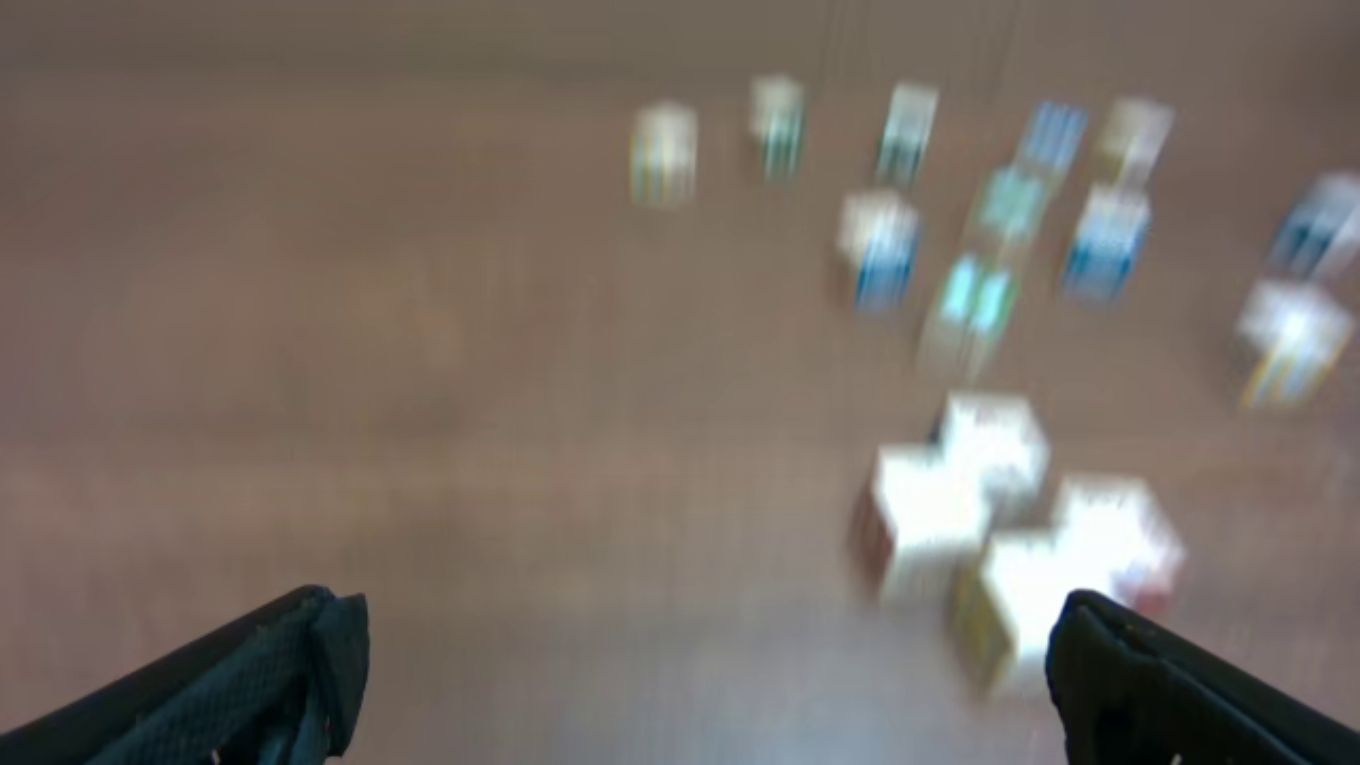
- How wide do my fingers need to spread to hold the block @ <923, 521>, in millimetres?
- 40 millimetres
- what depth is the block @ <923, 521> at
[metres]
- 0.218 metres
